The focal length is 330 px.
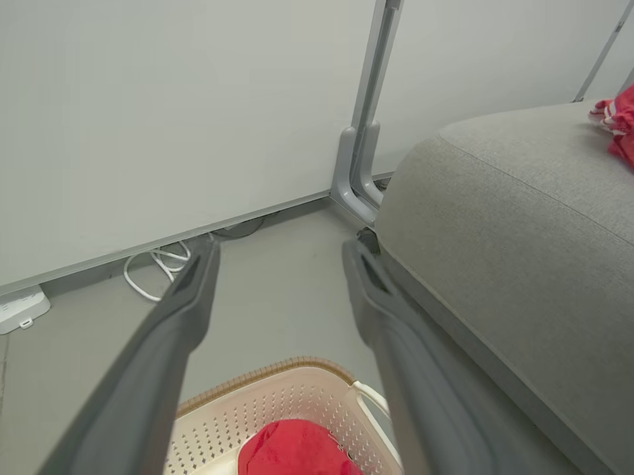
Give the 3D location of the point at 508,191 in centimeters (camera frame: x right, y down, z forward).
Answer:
(23.9, -5.8, 42.0)

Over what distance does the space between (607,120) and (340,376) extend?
1.516 feet

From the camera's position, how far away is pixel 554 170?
0.412 m

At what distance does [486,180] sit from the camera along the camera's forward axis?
1.447 feet

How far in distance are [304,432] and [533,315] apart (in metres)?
0.310

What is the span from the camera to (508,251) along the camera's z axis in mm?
421

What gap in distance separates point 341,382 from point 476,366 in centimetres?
31.7

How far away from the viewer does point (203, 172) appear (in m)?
0.579

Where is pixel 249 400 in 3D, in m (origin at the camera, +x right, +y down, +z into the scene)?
(-0.080, 0.195, 0.384)

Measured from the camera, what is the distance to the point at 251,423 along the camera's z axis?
416 mm

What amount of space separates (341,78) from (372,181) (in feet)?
1.006

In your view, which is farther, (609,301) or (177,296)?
(609,301)

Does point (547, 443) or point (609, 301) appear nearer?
point (609, 301)

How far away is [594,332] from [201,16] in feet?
2.026

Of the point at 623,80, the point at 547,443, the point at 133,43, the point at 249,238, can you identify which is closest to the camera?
the point at 133,43

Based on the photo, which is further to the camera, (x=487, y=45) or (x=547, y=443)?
(x=487, y=45)

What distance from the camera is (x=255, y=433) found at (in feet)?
1.426

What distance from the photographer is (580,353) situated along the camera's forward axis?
1.219 feet

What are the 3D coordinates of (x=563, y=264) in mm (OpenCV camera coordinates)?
(272, 30, 374)

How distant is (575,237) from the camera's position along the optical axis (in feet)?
1.202

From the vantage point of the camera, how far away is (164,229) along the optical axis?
1.978 feet

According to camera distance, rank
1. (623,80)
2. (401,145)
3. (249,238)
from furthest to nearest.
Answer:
(623,80) → (401,145) → (249,238)

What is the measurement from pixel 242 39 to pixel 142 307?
1.626 ft
